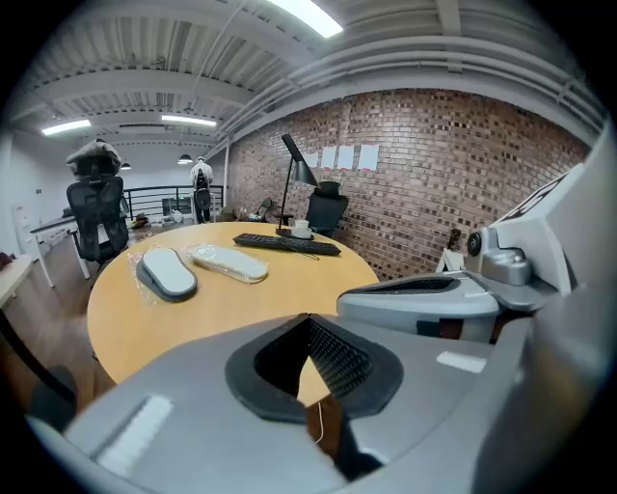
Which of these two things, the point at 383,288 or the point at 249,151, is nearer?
the point at 383,288

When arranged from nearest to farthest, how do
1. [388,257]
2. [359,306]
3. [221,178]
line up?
1. [359,306]
2. [388,257]
3. [221,178]

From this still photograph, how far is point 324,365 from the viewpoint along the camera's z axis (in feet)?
0.270

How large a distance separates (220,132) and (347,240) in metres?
4.948

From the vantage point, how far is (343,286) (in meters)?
0.413

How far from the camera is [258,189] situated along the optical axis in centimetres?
309.9

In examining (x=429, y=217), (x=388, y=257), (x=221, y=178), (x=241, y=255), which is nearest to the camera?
(x=241, y=255)

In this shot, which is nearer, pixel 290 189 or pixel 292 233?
pixel 292 233

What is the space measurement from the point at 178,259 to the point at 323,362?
0.461 meters

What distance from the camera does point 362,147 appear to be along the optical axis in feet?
4.845

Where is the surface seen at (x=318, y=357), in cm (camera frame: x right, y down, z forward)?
(0.8, 8.1, 8.9)

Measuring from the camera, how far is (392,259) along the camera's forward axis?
58.51 inches

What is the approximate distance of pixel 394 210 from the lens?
4.571 ft

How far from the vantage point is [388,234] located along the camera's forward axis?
148.6cm

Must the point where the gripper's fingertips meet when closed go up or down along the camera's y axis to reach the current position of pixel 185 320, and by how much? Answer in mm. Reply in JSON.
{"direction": "down", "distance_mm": 93}

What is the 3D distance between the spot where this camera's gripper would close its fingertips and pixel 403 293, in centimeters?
6.5

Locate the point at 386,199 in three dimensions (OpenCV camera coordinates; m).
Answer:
(0.857, -0.496, 1.434)

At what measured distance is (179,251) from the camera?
0.447 metres

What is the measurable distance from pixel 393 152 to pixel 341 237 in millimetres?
1186

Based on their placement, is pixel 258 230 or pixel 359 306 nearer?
pixel 359 306

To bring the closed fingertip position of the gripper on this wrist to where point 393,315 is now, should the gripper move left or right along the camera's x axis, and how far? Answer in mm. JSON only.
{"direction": "right", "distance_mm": 42}

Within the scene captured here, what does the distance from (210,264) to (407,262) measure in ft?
5.563

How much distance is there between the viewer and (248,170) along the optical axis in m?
3.330

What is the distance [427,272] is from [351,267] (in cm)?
131.1

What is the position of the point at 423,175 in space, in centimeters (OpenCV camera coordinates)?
(114.3, -68.5, 112.3)

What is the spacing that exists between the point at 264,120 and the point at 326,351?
12.993 ft

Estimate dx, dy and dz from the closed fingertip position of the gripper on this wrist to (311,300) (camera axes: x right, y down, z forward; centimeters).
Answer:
(0.3, 8.2, 22.9)
